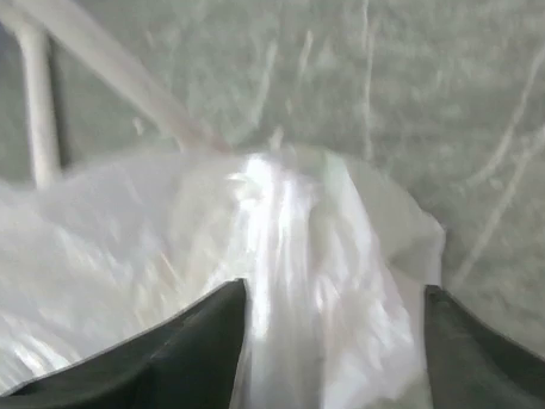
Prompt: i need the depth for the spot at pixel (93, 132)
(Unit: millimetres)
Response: Close to 614 millimetres.

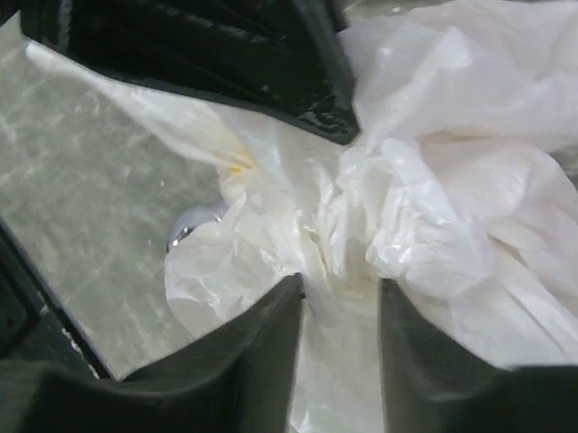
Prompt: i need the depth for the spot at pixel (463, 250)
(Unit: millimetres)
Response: Close to 119 millimetres.

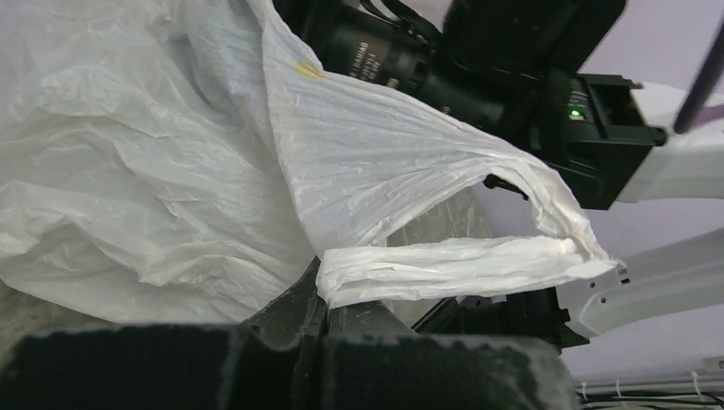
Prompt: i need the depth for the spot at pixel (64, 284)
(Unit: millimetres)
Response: Close to 214 millimetres.

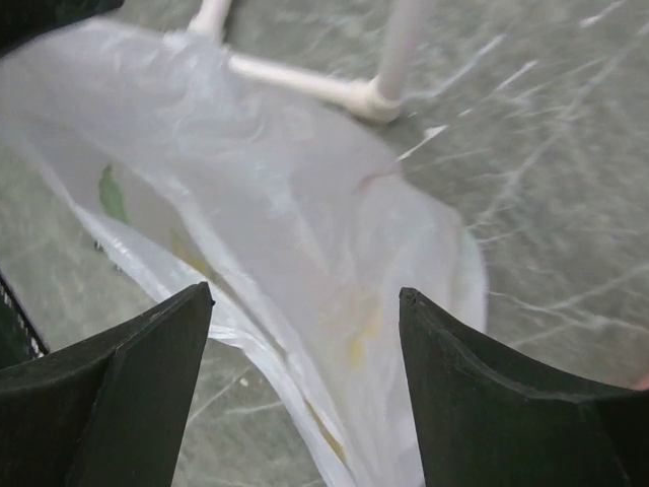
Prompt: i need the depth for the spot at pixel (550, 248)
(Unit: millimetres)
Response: Close to 414 millimetres.

